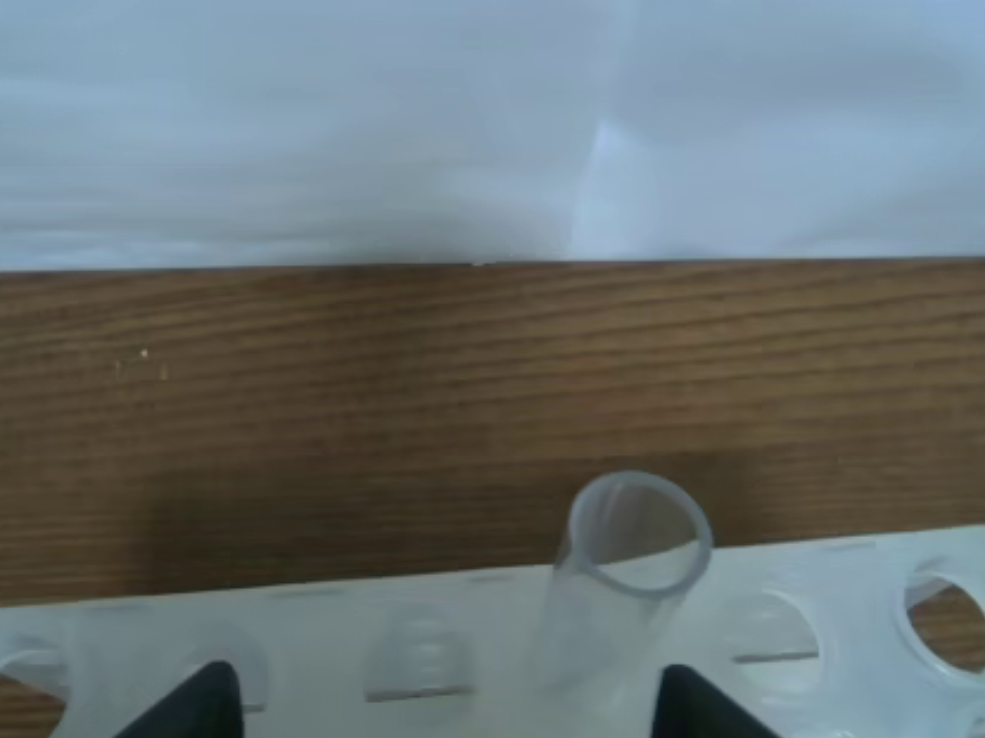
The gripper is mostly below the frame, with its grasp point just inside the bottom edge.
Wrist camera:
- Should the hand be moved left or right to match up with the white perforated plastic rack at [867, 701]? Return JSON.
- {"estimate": "right"}
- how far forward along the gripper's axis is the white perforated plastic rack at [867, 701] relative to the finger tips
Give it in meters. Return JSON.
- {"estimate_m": 0.019}
